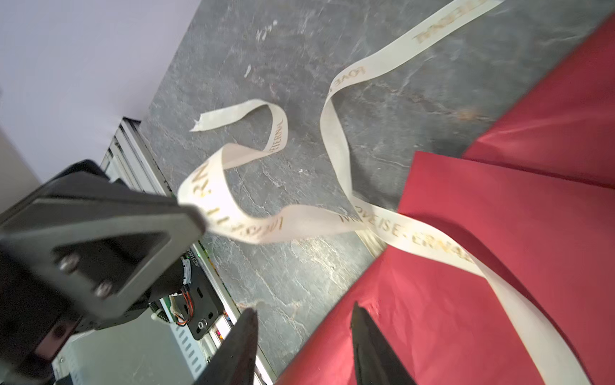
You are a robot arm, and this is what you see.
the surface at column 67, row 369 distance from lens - 558mm
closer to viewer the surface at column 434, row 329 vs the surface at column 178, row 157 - the surface at column 434, row 329
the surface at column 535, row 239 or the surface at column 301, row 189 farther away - the surface at column 301, row 189
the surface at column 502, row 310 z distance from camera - 171mm
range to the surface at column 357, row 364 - 87mm
